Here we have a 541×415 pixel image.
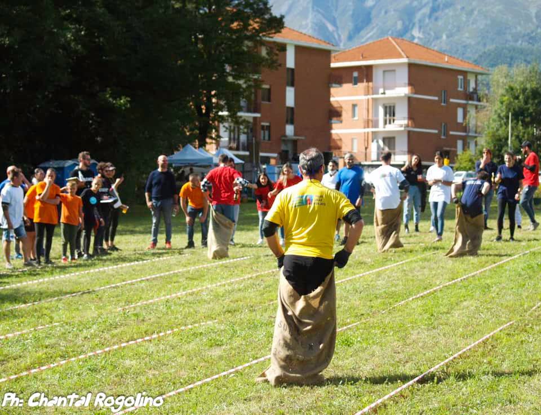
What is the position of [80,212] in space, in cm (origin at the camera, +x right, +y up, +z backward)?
(-382, -10, -1631)

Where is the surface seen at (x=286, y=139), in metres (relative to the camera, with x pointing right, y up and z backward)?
(1.44, 6.08, -72.75)

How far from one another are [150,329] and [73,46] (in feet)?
81.9

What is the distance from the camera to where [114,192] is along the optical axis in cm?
1723

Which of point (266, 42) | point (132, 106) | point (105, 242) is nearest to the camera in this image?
point (105, 242)

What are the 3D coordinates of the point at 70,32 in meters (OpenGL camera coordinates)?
(-7.68, 6.71, -31.27)

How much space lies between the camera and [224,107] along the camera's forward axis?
4978 cm

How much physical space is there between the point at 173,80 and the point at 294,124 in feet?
128

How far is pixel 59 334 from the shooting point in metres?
9.25

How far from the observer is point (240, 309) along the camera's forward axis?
34.6 feet

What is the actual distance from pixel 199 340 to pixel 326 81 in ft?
224

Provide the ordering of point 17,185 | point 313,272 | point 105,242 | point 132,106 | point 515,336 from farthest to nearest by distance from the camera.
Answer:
point 132,106 > point 105,242 > point 17,185 > point 515,336 > point 313,272

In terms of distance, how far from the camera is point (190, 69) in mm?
36438

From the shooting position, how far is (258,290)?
39.0ft

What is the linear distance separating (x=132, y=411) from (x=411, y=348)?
312 cm

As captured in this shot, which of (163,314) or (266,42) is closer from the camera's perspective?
(163,314)

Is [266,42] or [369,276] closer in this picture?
[369,276]

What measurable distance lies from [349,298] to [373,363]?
3.35 m

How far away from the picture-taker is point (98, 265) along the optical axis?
50.2 ft

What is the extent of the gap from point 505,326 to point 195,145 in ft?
129

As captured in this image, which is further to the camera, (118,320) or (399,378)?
(118,320)

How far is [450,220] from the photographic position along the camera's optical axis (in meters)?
24.9

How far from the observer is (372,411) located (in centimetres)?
635
